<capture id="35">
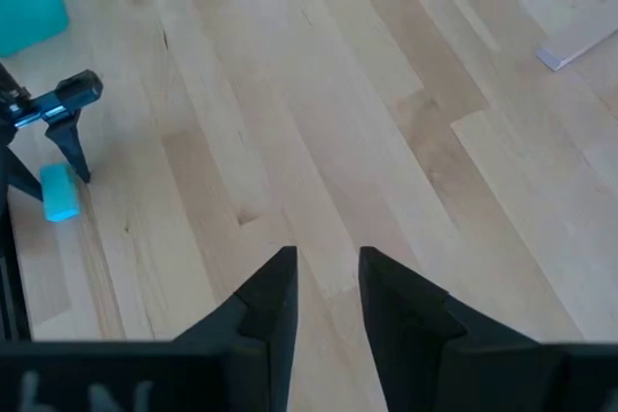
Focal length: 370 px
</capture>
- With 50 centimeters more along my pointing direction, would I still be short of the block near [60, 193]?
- no
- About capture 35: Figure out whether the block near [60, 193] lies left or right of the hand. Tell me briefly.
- Looks like left.
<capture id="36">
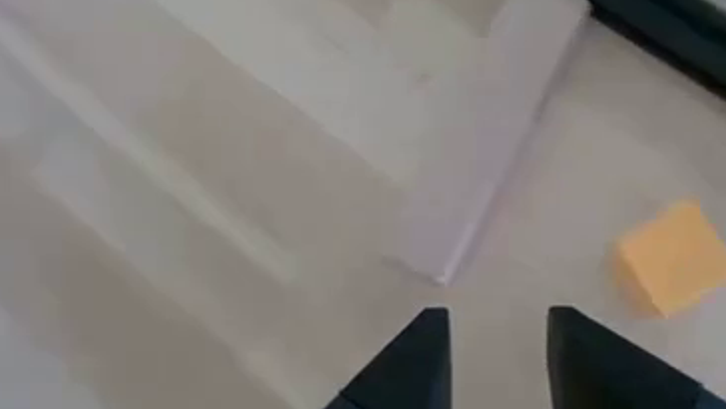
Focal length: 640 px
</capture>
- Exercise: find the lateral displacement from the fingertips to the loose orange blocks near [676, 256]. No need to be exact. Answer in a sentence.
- It's 7 centimeters right.
